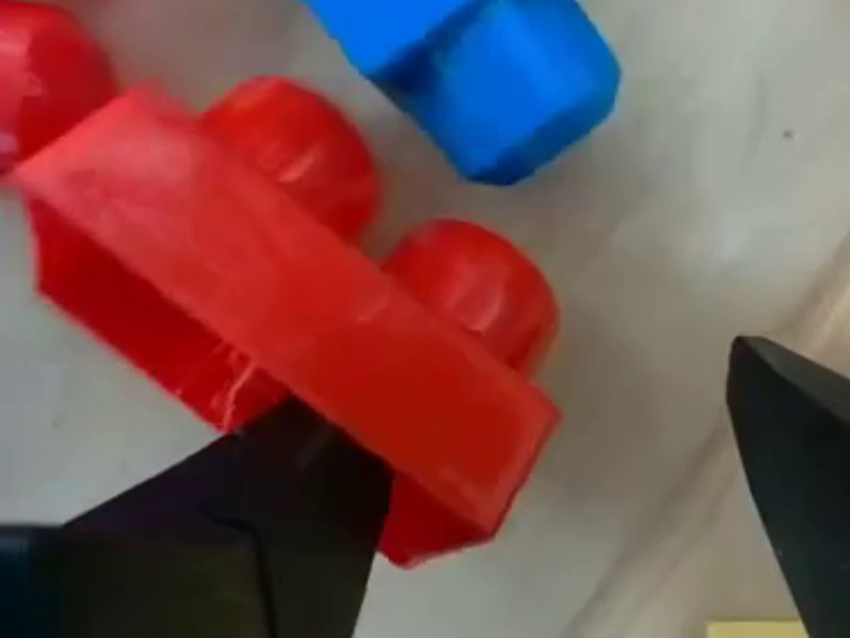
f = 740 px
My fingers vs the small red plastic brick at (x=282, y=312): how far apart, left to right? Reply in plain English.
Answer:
Something like 3cm left.
